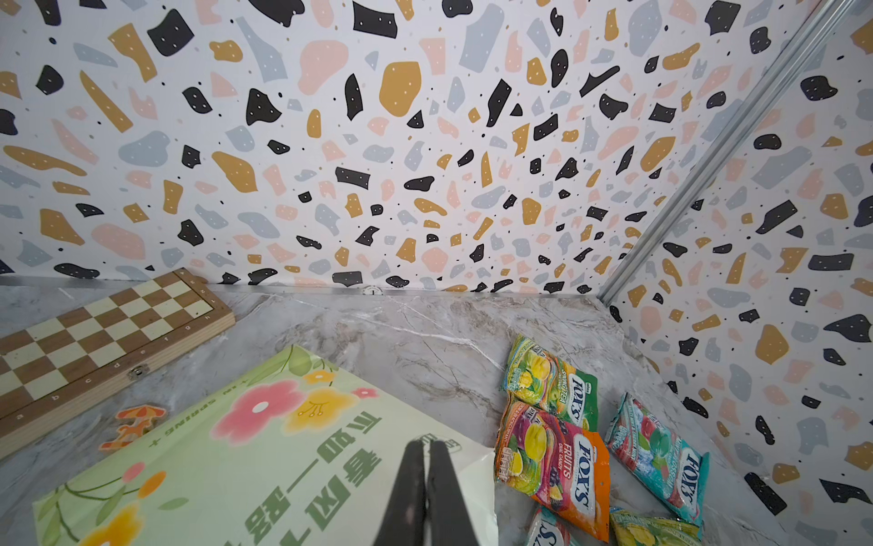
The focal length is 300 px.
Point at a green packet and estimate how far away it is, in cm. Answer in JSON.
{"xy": [544, 381], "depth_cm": 49.6}
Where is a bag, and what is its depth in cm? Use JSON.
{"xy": [550, 457], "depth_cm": 40.5}
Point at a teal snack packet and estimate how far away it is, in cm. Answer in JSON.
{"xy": [647, 446], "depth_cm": 46.3}
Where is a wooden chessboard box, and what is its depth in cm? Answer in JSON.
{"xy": [77, 357], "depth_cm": 34.7}
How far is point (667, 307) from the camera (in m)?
0.679
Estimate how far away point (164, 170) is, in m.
0.396
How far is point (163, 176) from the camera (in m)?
0.400
